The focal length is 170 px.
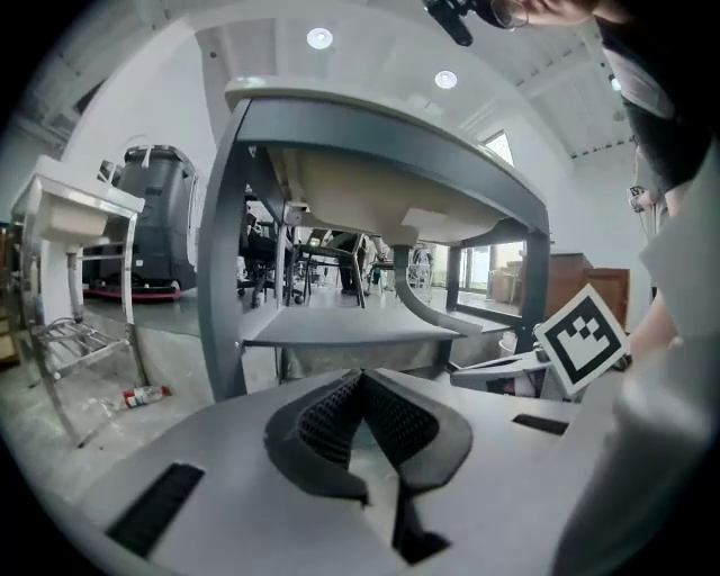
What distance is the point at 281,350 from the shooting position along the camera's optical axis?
19.76 inches

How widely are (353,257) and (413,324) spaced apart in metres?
0.675

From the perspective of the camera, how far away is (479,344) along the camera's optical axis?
74.6cm

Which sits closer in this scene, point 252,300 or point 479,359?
point 479,359

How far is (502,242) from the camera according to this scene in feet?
1.429

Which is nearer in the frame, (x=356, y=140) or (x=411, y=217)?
(x=356, y=140)

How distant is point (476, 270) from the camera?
4108 mm

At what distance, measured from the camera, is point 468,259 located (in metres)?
4.392

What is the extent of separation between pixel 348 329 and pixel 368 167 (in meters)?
0.282

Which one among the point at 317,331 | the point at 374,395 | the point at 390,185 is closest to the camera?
the point at 374,395

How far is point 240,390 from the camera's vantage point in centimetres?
18.6

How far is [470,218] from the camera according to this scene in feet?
1.010

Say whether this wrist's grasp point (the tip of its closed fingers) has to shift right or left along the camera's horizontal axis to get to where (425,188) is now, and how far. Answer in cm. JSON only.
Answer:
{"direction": "right", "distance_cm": 9.5}

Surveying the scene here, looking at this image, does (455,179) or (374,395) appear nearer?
(374,395)

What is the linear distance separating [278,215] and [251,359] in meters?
0.470

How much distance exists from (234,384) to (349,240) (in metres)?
1.232

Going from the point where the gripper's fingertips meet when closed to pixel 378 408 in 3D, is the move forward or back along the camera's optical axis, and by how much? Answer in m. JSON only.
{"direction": "back", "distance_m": 0.021}

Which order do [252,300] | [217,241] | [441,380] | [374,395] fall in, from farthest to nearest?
[252,300], [441,380], [217,241], [374,395]

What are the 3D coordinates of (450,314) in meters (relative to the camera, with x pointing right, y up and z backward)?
(0.317, -0.096, -0.550)

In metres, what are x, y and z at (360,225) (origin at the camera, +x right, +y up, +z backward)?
(0.002, 0.145, -0.386)

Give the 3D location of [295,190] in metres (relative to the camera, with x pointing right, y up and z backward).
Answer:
(-0.169, 0.253, -0.397)

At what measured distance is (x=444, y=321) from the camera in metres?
0.332

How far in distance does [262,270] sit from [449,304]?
1.250 meters

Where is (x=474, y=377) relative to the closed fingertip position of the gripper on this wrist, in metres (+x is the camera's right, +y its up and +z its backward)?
(0.121, -0.049, -0.048)

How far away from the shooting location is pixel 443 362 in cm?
65.0

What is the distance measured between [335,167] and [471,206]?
252 millimetres

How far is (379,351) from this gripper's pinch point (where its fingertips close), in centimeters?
53.9
